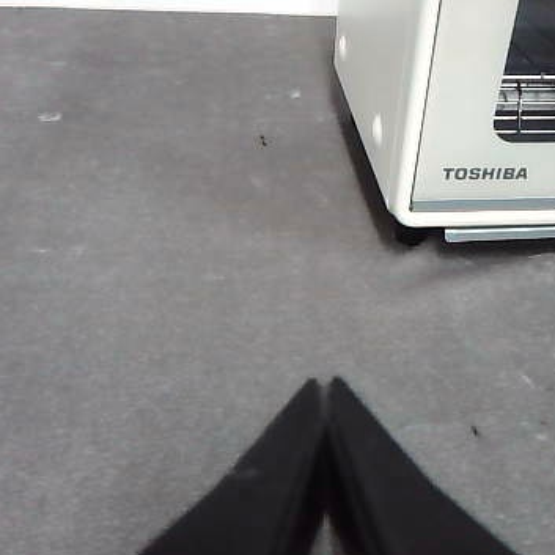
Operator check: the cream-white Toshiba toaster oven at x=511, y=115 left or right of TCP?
right
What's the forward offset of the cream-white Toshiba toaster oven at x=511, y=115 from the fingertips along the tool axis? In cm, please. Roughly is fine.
21
